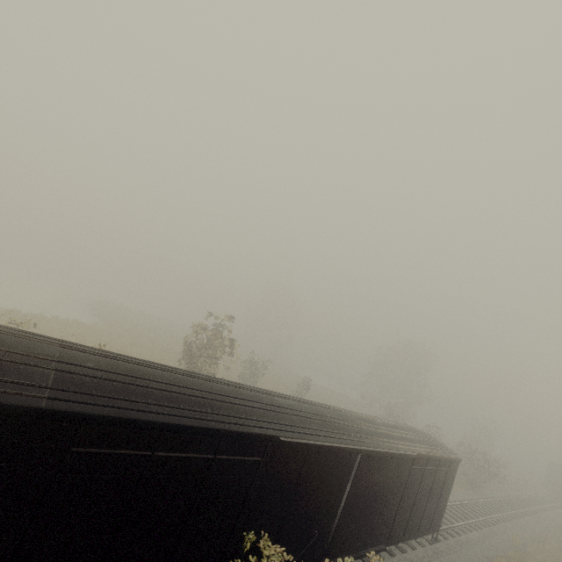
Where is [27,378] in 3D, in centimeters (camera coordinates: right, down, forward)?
(-397, 154, 441)

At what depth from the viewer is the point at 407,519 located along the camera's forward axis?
38.2 feet

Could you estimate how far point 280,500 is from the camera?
719 cm

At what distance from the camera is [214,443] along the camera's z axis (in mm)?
5859

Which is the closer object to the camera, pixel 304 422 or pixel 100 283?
pixel 304 422

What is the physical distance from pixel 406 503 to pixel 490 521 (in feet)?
57.8

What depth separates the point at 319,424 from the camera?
8.73m

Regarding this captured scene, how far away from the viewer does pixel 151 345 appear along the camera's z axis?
30.7 m

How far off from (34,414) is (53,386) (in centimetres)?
54

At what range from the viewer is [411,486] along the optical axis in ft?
37.6

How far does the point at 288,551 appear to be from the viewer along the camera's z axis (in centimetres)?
757

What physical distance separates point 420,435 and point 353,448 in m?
7.86

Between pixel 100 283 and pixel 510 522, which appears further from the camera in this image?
pixel 100 283

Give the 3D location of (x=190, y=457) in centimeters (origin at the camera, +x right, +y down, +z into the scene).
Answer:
(-178, 349, 554)

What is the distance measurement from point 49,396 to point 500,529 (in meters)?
31.2

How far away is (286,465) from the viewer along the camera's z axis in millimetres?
7168

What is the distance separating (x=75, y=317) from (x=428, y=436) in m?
34.7

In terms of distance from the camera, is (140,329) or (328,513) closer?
(328,513)

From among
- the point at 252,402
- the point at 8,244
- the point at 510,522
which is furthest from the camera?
the point at 8,244

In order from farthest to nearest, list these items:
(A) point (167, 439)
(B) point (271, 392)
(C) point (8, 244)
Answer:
(C) point (8, 244) → (B) point (271, 392) → (A) point (167, 439)
